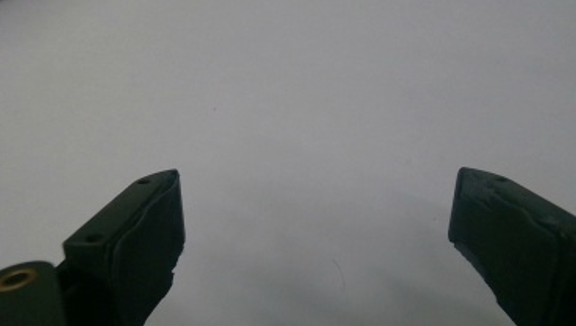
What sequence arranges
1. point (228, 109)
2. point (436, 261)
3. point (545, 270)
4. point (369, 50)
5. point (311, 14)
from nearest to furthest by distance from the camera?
point (545, 270), point (436, 261), point (228, 109), point (369, 50), point (311, 14)

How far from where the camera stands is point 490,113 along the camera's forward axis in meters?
0.162

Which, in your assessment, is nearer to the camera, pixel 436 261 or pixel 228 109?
pixel 436 261

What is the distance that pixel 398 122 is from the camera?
164mm

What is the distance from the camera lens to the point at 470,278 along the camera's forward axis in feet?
0.378

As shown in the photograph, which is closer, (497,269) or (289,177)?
(497,269)

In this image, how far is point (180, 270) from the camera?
0.127 meters

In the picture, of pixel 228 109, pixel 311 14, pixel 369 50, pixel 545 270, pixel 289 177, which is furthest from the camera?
pixel 311 14

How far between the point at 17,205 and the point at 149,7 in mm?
182

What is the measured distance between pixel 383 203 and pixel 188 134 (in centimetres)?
10.1

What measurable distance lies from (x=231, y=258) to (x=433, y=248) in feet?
0.245

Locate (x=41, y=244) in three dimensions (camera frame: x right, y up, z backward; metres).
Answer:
(-0.103, -0.034, -0.141)

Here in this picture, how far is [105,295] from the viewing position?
64mm

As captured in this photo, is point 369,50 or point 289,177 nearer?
point 289,177

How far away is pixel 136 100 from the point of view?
0.641 feet

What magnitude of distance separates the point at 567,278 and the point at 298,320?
0.077m

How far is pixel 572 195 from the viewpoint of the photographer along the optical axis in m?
0.131

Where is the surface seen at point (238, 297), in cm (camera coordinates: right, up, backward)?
(-1.8, -4.7, -11.9)

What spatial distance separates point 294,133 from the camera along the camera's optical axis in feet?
0.547

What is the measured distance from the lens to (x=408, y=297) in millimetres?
114

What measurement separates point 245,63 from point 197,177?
0.086m

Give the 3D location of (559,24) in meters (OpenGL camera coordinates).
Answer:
(0.163, 0.083, -0.202)
